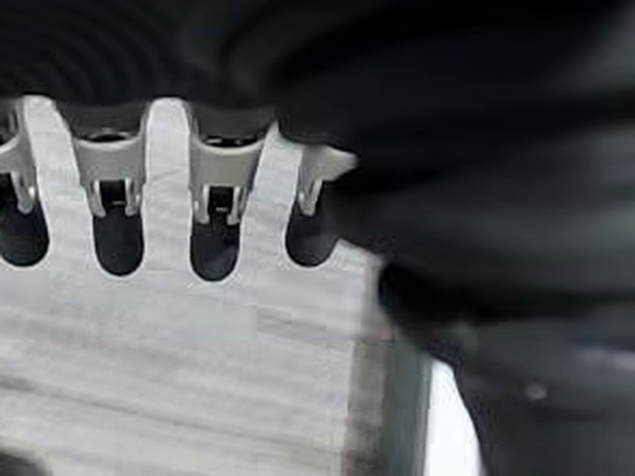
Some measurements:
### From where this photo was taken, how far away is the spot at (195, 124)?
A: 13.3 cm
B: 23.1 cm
A

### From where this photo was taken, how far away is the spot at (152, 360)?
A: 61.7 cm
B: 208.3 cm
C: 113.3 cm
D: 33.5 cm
A

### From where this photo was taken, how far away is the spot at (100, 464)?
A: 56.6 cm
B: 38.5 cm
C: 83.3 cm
A

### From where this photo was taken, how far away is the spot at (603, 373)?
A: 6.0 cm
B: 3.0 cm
A

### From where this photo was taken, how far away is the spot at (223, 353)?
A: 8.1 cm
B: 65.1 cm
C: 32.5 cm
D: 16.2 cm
B

